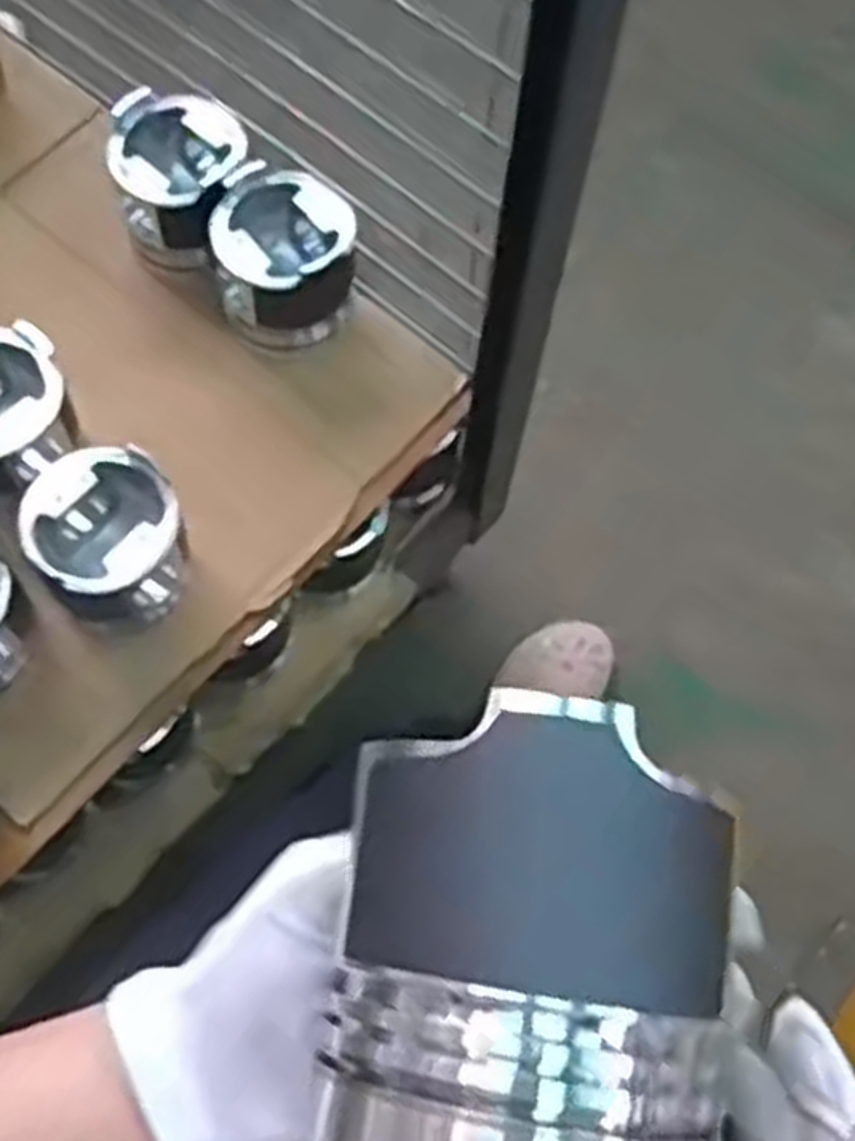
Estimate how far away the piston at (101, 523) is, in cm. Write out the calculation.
Edges: (101, 446), (101, 620)
Actual size ≈ 11.7 cm
Size in the image = 620 − 446 = 174 px
Focal length ≈ 1230 px
Depth = focal length × actual size ÷ size in the image = 1230 × 11.7 ÷ 174 = 82.7 cm
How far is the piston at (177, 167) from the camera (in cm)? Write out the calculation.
Edges: (177, 94), (177, 271)
Actual size ≈ 13.4 cm
Size in the image = 271 − 94 = 177 px
Depth = focal length × actual size ÷ size in the image = 1230 × 13.4 ÷ 177 = 93.1 cm
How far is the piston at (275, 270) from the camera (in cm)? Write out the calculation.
Edges: (283, 169), (283, 350)
Actual size ≈ 13.4 cm
Size in the image = 350 − 169 = 181 px
Depth = focal length × actual size ÷ size in the image = 1230 × 13.4 ÷ 181 = 91.1 cm
